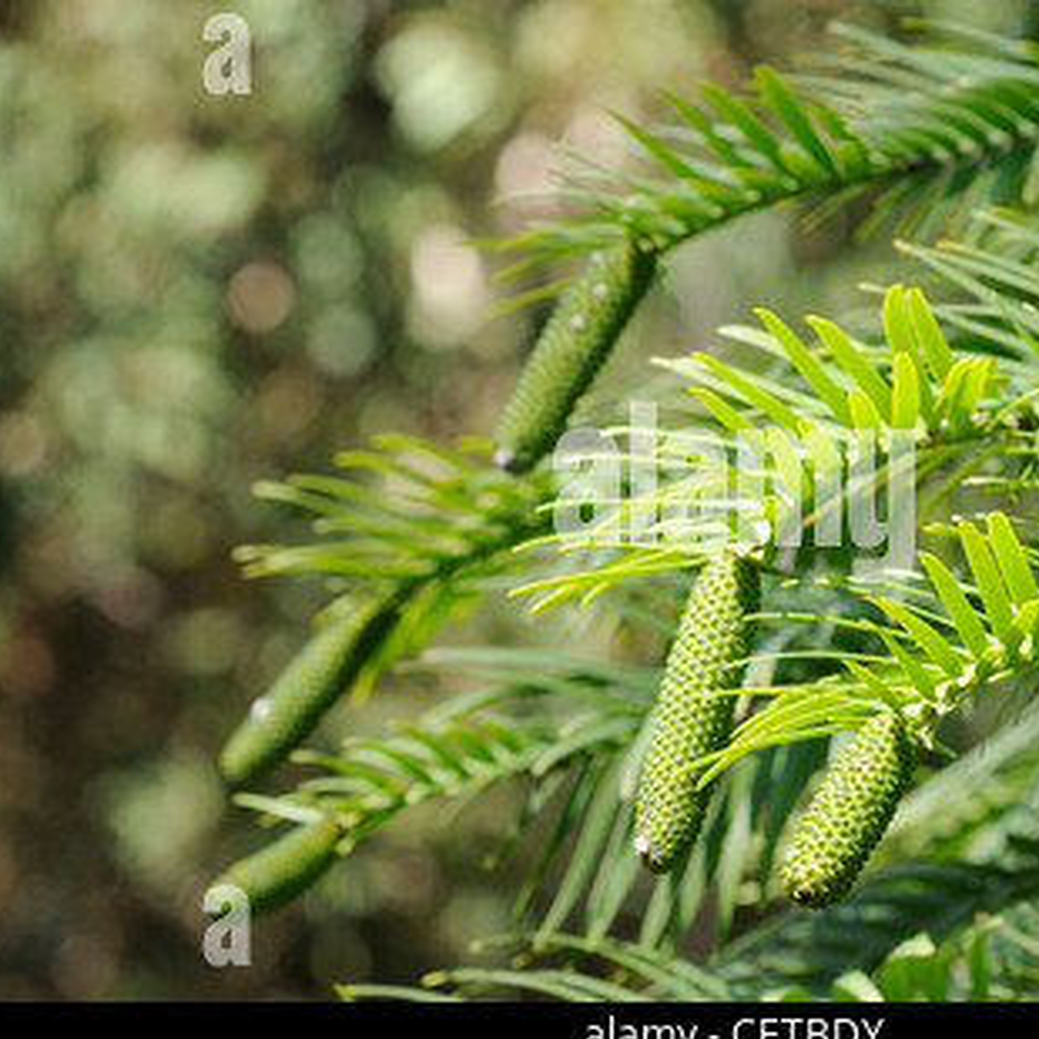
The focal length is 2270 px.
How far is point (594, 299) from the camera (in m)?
0.62
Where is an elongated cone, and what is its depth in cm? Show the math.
Location: (695, 708)
Opposite edges: (651, 869), (735, 554)
Size in the image = sqrt((735 - 651)^2 + (869 - 554)^2) = 326 px
Real size ≈ 6.7 cm
Distance = focal length * real size / size in the image = 2270 * 6.7 / 326 = 46.7 cm
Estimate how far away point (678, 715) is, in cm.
46.6
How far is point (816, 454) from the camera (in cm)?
47.4
